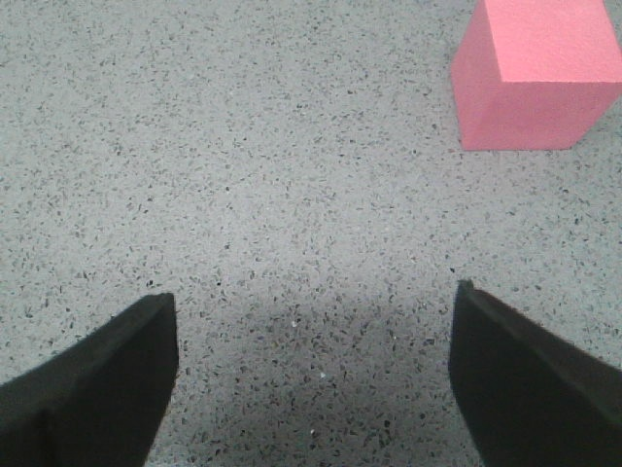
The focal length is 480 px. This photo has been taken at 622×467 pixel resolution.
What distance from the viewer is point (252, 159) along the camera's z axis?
261 millimetres

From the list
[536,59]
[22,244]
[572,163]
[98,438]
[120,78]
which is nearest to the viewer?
[98,438]

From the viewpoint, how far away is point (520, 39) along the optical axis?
224mm

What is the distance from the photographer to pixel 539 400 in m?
0.078

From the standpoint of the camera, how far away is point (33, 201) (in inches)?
9.80

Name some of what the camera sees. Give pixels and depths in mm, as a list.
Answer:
- pink cube [530, 73]: 216 mm

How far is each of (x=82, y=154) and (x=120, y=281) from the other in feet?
0.258

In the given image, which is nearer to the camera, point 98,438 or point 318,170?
point 98,438

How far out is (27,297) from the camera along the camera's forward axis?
22.9 centimetres

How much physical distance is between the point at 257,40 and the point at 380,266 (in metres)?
0.161

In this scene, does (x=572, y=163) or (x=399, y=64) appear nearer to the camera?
(x=572, y=163)

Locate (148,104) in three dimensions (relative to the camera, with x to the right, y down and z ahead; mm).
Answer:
(-94, -62, 275)

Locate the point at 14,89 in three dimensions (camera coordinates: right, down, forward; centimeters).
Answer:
(-17.3, -7.1, 27.8)

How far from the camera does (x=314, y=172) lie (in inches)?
10.14

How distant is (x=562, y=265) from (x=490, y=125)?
0.078 metres

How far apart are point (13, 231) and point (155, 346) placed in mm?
188

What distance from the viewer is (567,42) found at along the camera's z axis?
223mm

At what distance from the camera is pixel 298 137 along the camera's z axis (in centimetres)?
26.7
